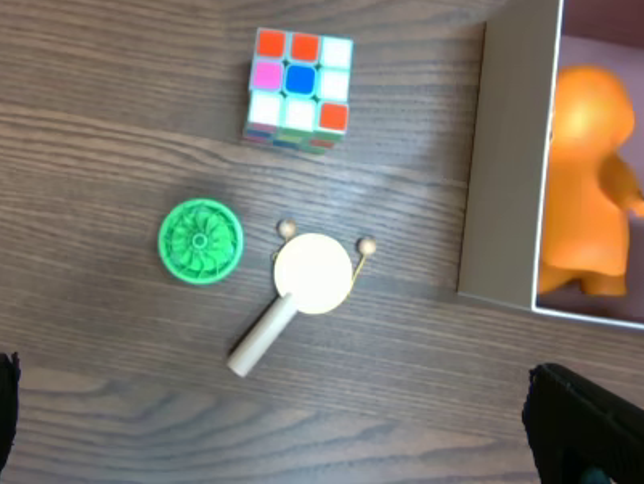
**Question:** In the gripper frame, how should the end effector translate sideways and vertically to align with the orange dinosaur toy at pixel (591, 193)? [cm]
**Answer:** 17.8 to the right / 5.5 down

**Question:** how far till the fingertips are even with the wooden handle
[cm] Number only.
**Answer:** 18.7

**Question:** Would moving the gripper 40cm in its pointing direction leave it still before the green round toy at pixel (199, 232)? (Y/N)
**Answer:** N

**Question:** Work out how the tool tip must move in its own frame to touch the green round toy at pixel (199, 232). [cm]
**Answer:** 4.5 to the left / 8.6 down / 20.3 forward

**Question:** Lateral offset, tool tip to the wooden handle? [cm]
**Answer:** 0.2 to the right

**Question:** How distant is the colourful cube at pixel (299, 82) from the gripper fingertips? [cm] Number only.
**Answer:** 22.1

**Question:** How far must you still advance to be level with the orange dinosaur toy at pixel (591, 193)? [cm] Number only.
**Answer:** 19.2

